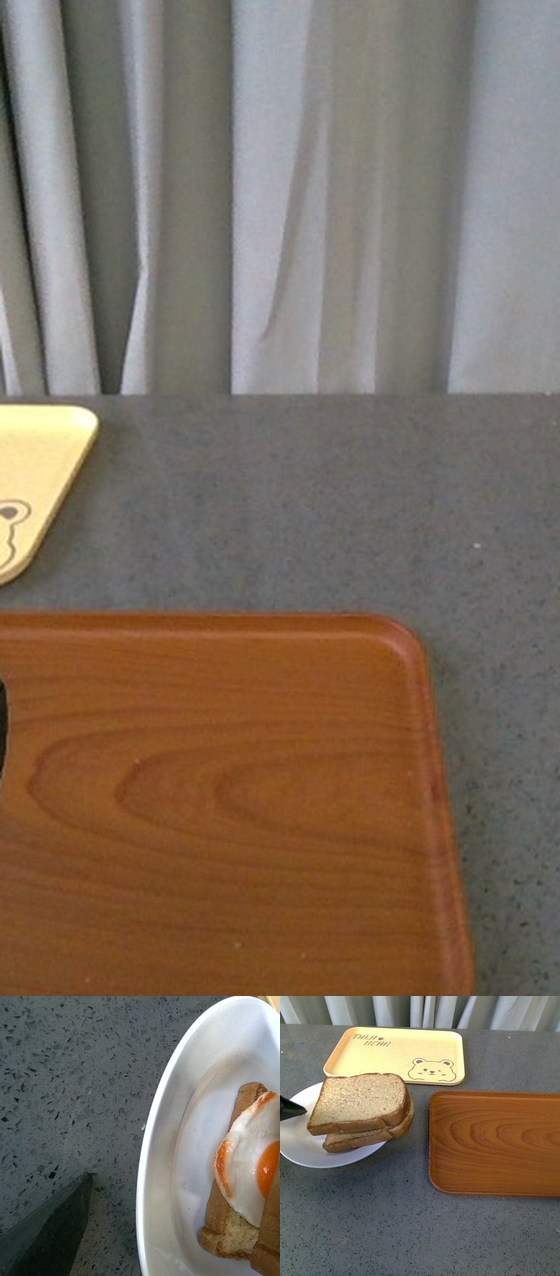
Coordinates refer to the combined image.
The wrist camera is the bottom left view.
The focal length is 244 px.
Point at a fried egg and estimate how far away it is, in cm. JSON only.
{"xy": [244, 1167], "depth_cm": 13.9}
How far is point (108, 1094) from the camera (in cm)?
10.6
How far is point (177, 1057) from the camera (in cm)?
9.0
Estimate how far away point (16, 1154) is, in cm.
8.2
